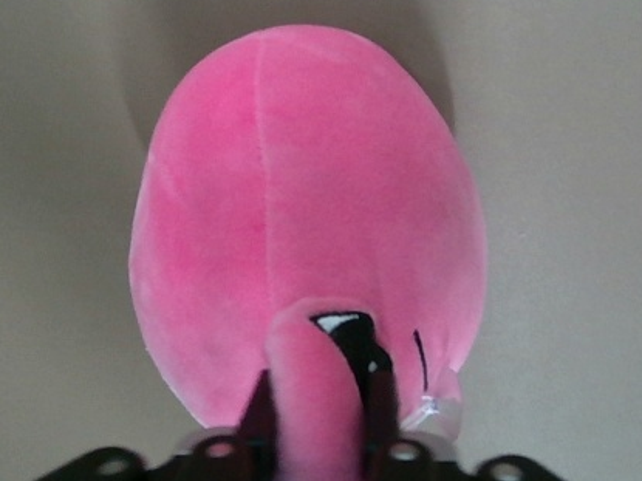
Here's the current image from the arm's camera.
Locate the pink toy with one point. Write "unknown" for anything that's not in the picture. (305, 201)
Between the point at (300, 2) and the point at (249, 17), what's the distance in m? 0.024 metres.
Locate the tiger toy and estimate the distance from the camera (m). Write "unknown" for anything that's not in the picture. unknown
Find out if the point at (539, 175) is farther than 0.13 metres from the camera Yep.
